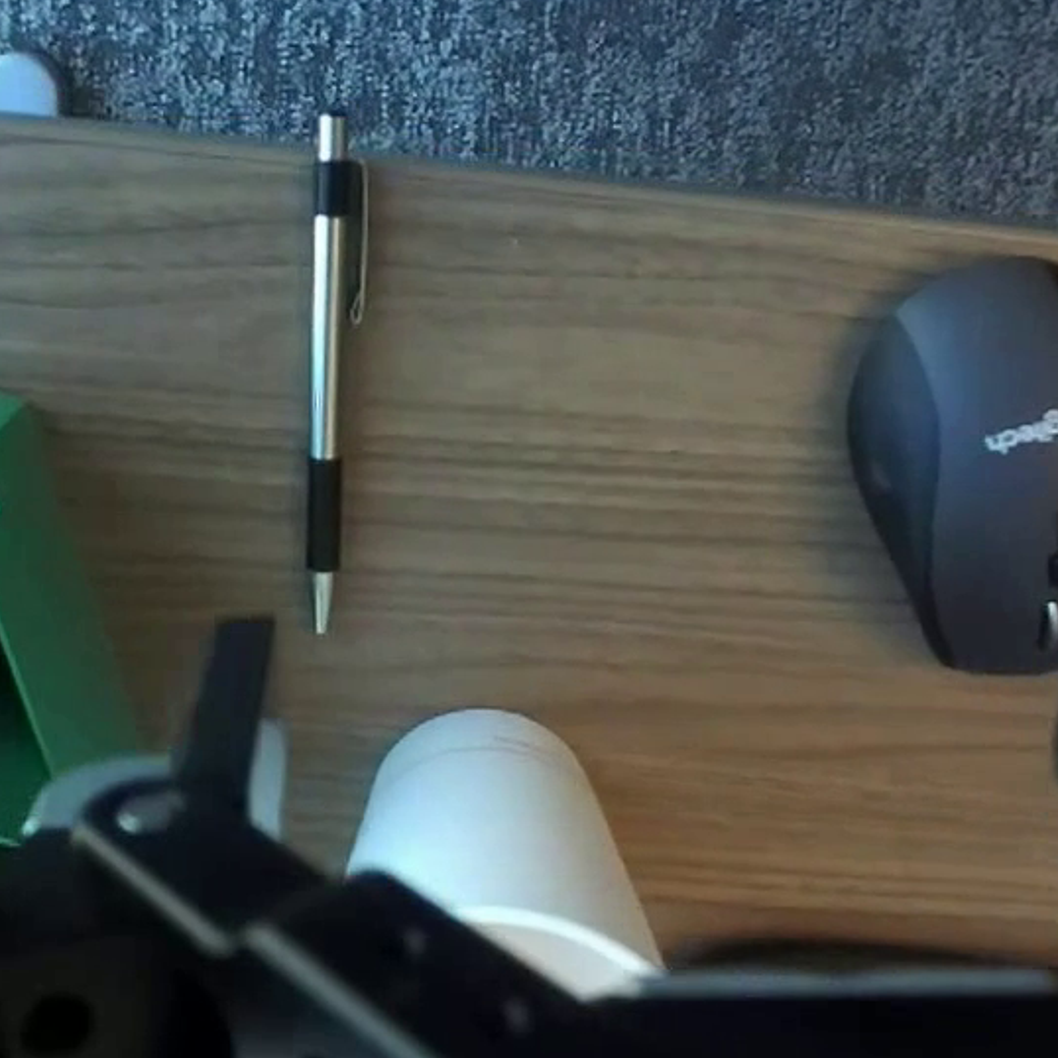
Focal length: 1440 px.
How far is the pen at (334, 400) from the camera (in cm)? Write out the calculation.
Physical size ≈ 12.5 cm
Opposite edges: (329, 626), (342, 117)
Size in pixels = √((342 - 329)² + (626 - 117)²) = 509 px
Distance from the camera = focal length · physical size / size in pixels = 1440 · 12.5 / 509 = 35.4 cm
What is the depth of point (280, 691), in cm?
37.3
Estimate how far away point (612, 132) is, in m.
1.028
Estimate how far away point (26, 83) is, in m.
1.000
